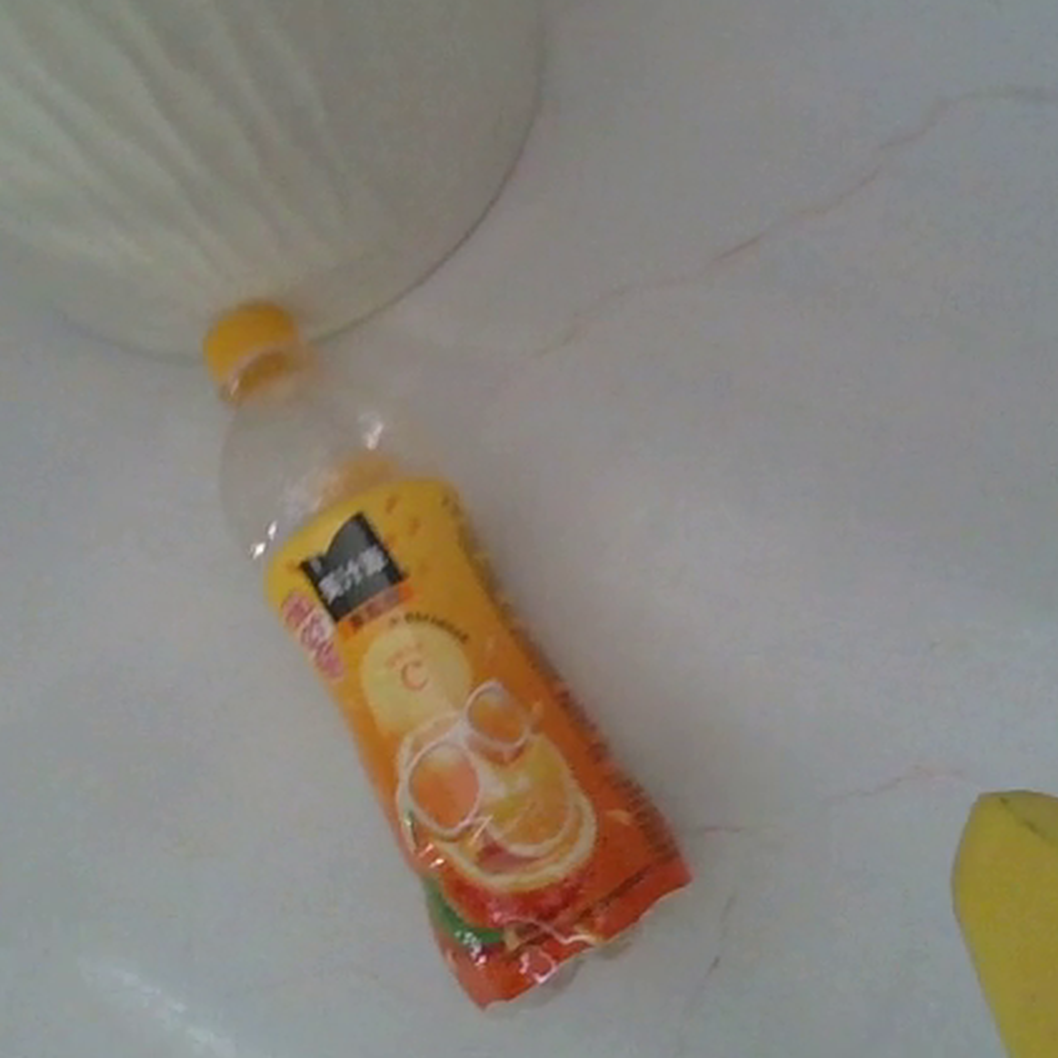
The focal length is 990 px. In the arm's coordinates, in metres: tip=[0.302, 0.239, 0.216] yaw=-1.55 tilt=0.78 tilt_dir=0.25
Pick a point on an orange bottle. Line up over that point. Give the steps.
Orange bottle: at (460, 755)
Going straight down, the gripper lands at: (597, 798)
Offset right in the image: about -0.032 m
Offset up in the image: about 0.010 m
Image right, in the arm's axes = (cos(yaw), sin(yaw)) = (cos(-1.55), sin(-1.55)) = (0.021, -1.000)
Image up, in the arm's axes = (-sin(yaw), cos(yaw)) = (1.000, 0.021)
Move = offset right * image right + offset up * image up = -0.032 * (0.021, -1.000) + 0.010 * (1.000, 0.021) = (0.009, 0.032) m
New position = tip + move = (0.302, 0.239) + (0.009, 0.032) = (0.311, 0.271) m
Length of the move = sqrt(0.009^2 + 0.032^2) = 0.033 m
Lined up to begin with (within 0.02 m)? 0.033 >= 0.02, so no
